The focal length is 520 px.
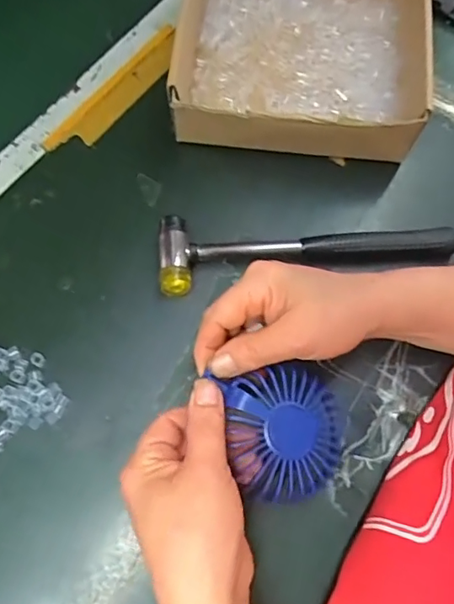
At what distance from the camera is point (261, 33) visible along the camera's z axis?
0.474 meters

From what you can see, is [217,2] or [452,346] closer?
[452,346]

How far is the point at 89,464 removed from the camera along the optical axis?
0.371 metres

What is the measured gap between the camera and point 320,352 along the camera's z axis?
0.330 m

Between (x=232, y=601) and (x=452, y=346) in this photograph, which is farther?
(x=452, y=346)

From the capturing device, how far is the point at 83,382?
383 millimetres

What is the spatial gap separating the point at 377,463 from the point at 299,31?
0.387 metres

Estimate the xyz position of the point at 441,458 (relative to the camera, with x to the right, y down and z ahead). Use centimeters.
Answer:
(12.7, 9.2, 31.4)

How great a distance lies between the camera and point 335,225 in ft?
1.575

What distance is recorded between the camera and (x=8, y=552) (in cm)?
35.0

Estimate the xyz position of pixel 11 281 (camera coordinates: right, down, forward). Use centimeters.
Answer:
(-17.0, -1.6, 40.5)

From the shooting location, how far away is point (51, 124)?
46.1cm

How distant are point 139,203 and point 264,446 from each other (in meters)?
0.227

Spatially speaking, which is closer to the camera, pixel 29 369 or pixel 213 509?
pixel 213 509

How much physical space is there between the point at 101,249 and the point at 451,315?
0.268m

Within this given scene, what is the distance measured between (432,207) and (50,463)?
395 mm

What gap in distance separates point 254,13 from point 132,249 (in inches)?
10.13

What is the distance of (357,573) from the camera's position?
301mm

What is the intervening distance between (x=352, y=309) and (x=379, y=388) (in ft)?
0.311

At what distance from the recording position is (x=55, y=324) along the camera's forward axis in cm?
39.8

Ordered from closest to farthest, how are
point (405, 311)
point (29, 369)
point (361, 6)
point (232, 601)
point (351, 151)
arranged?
point (232, 601) → point (405, 311) → point (29, 369) → point (351, 151) → point (361, 6)

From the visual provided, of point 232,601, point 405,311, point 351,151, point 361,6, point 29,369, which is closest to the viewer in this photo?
point 232,601

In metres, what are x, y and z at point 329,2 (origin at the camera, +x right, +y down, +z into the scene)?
(0.098, -0.287, 0.487)
